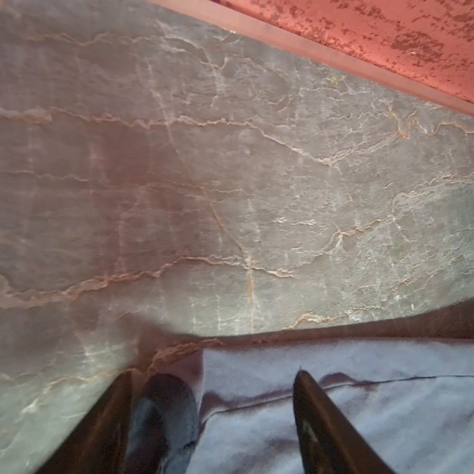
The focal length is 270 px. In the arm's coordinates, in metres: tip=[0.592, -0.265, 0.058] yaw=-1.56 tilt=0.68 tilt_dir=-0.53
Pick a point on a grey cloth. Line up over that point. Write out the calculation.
Grey cloth: pixel (451, 405)
Going straight down, the gripper lands at: (183, 352)
Gap right in the picture ≈ 0.186 m
Gap up in the picture ≈ -0.051 m
Picture right, in the arm's axes = (cos(yaw), sin(yaw)) = (cos(-1.56), sin(-1.56)) = (0.011, -1.000)
Picture up, in the arm's axes = (-sin(yaw), cos(yaw)) = (1.000, 0.011)
Move = gap right * picture right + gap up * picture up = 0.186 * (0.011, -1.000) + (-0.051) * (1.000, 0.011) = (-0.049, -0.187) m
Target = tip + move = (0.592, -0.265) + (-0.049, -0.187) = (0.543, -0.452) m
Distance to move = sqrt((-0.049)^2 + (-0.187)^2) = 0.193 m
Lined up before moving (within 0.02 m)? 0.193 >= 0.02, so no
